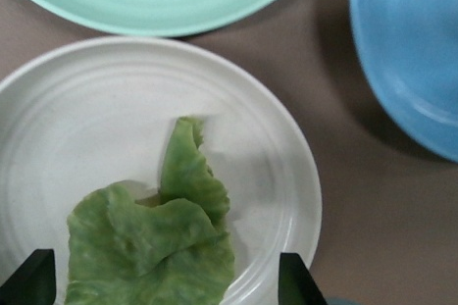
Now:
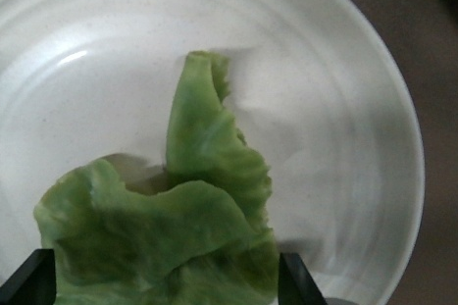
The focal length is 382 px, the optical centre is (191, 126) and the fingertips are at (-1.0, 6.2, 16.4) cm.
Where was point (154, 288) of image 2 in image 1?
[148, 274]
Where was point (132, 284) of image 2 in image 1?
[133, 271]
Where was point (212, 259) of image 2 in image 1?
[189, 253]
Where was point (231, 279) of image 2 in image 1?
[202, 268]
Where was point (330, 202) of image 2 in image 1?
[267, 215]
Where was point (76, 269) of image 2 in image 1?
[94, 260]
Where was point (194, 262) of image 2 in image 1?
[176, 255]
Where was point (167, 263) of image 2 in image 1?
[158, 255]
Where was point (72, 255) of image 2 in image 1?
[92, 250]
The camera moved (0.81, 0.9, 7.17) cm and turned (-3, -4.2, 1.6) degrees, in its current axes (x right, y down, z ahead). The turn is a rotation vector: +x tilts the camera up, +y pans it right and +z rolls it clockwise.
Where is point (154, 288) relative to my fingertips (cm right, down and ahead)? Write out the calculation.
In image 1: (148, 274)
Lens distortion: small
Without the rotation = (148, 274) rotated by (3, 4.2, -1.6) degrees = (180, 251)
Parallax in y = 251 - 288 = -37 px
Pixels from centre = 251 - 126 = 125 px
Depth = (focal length × move down - pixels from centre × move ahead) / parallax = (382 × 0.9 - 125 × 7.17) / (-37) = (343.8 - 896.25) / (-37) = -552.45 / (-37) = 14.9 cm
Right of the camera = (x - centre x) × depth / focal length = (154 - 191) × 14.9 / 382 = -1.4 cm
Down from the camera = (y - centre y) × depth / focal length = (288 - 126) × 14.9 / 382 = 6.3 cm
From the fingertips = (right, down, depth) - fingertips = (-1.4, 6.3, 14.9) - (-1.0, 6.2, 16.4) = (-0.4, 0.1, -1.5) cm
Between the fingers? yes
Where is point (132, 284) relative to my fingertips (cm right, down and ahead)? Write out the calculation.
In image 1: (133, 271)
Lens distortion: small
Without the rotation = (133, 271) rotated by (3, 4.2, -1.6) degrees = (166, 249)
Parallax in y = 249 - 284 = -35 px
Pixels from centre = 249 - 126 = 123 px
Depth = (focal length × move down - pixels from centre × move ahead) / parallax = (382 × 0.9 - 123 × 7.17) / (-35) = (343.8 - 881.91) / (-35) = -538.11 / (-35) = 15.4 cm
Right of the camera = (x - centre x) × depth / focal length = (132 - 191) × 15.4 / 382 = -2.4 cm
Down from the camera = (y - centre y) × depth / focal length = (284 - 126) × 15.4 / 382 = 6.4 cm
From the fingertips = (right, down, depth) - fingertips = (-2.4, 6.4, 15.4) - (-1.0, 6.2, 16.4) = (-1.4, 0.2, -1.0) cm
Between the fingers? yes
